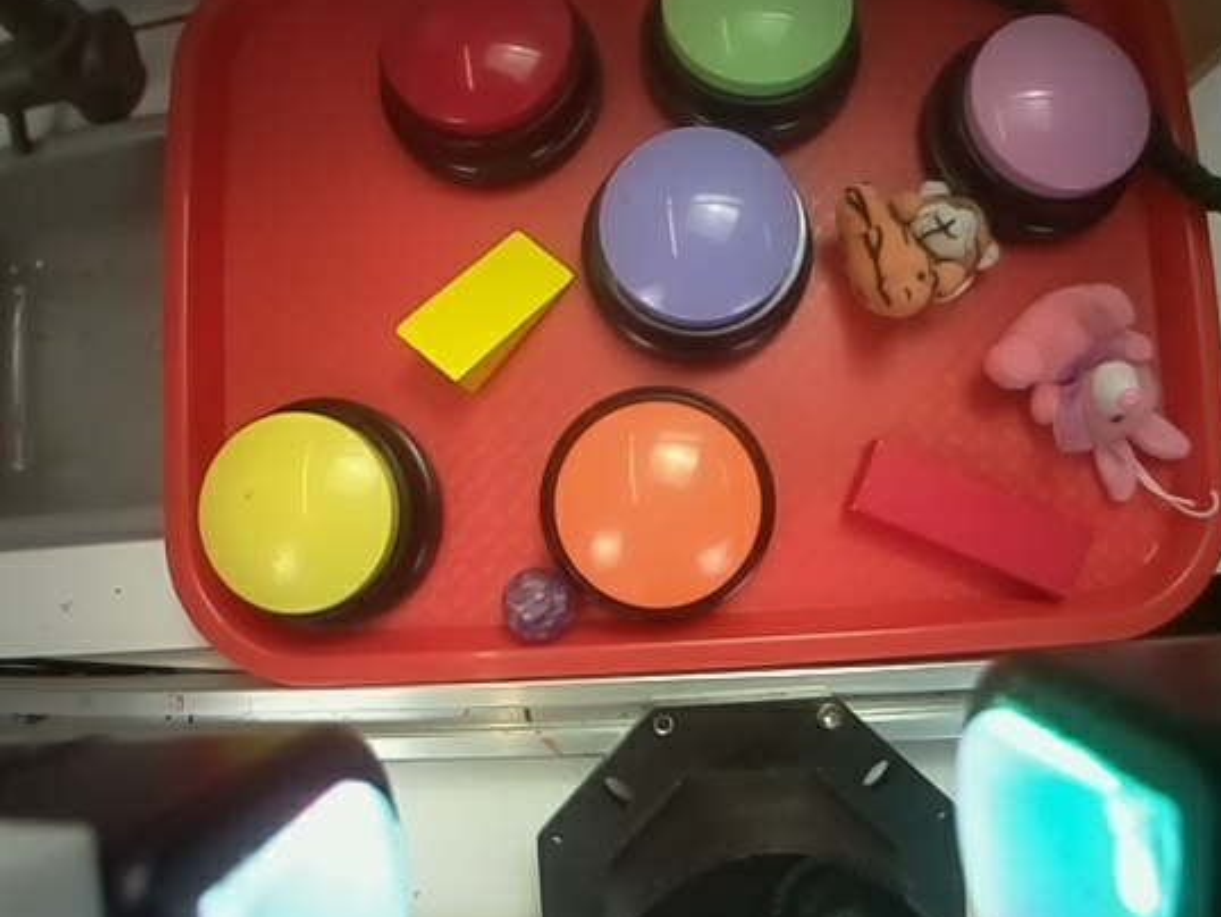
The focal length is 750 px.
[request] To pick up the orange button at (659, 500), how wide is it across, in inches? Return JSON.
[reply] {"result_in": 3.2}
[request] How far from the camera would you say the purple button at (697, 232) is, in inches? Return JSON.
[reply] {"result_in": 10.2}
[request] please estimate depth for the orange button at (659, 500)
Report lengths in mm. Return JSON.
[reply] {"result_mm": 257}
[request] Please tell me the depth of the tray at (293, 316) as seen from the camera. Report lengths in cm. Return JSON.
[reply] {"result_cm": 29.0}
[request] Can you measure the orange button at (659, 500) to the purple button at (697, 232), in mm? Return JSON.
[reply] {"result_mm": 94}
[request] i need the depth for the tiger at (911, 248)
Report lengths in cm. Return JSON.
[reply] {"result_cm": 26.7}
